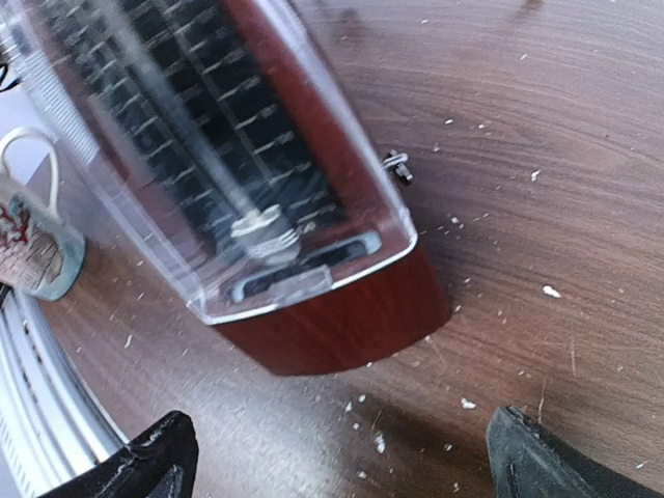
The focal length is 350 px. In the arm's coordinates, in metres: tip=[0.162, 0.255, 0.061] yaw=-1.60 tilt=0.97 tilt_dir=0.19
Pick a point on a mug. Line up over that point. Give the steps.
Mug: at (43, 249)
Where the gripper would land: (380, 433)
Error right in the picture ~ -0.260 m
Error up in the picture ~ 0.115 m
Picture right, in the arm's axes = (cos(yaw), sin(yaw)) = (cos(-1.60), sin(-1.60)) = (-0.029, -1.000)
Picture up, in the arm's axes = (-sin(yaw), cos(yaw)) = (1.000, -0.029)
Move = error right * picture right + error up * picture up = -0.260 * (-0.029, -1.000) + 0.115 * (1.000, -0.029) = (0.123, 0.257) m
Target = tip + move = (0.162, 0.255) + (0.123, 0.257) = (0.285, 0.512) m
Length of the move = sqrt(0.123**2 + 0.257**2) = 0.285 m
Lined up to begin with (within 0.02 m)? 0.285 >= 0.02, so no
